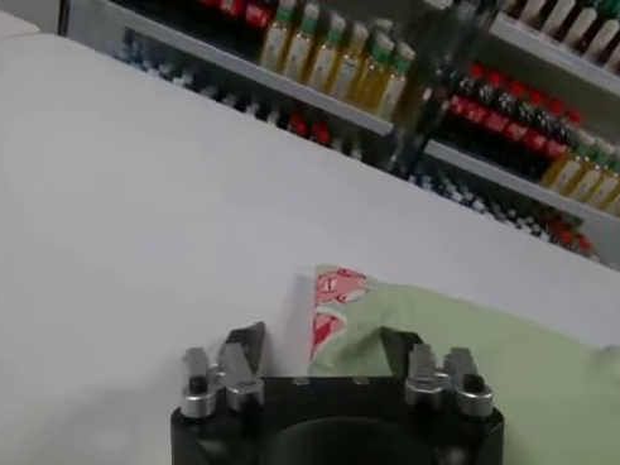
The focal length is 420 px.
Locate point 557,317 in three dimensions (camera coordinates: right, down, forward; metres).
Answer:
(0.254, 0.088, 0.432)

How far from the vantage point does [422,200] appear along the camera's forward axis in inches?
20.41

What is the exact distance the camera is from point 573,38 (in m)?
1.185

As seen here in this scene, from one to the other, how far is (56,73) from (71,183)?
0.189 metres

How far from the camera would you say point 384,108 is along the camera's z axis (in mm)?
1235

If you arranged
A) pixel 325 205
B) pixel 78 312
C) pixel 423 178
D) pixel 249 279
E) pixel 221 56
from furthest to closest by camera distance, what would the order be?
pixel 423 178, pixel 221 56, pixel 325 205, pixel 249 279, pixel 78 312

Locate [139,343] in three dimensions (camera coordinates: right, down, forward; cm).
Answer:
(-8.5, 5.5, 20.4)

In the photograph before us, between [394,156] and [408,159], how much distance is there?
4.0cm

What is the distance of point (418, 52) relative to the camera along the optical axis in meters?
1.225

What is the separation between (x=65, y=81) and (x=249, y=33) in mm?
864

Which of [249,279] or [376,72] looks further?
[376,72]

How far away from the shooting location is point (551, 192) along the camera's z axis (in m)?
1.336

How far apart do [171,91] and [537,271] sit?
1.588 ft

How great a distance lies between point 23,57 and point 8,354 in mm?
351

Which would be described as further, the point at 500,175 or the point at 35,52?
the point at 500,175

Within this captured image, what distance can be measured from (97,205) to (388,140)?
1092 mm

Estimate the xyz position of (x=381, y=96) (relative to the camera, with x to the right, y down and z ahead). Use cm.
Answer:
(20.9, -39.4, 122.5)

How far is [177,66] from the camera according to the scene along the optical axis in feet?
4.368

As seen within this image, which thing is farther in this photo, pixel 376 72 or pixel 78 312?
pixel 376 72

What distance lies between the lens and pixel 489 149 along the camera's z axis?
1.315 meters

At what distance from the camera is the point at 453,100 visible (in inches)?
48.43

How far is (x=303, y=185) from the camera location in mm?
429

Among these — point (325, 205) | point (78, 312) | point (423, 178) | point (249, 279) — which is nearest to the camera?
point (78, 312)
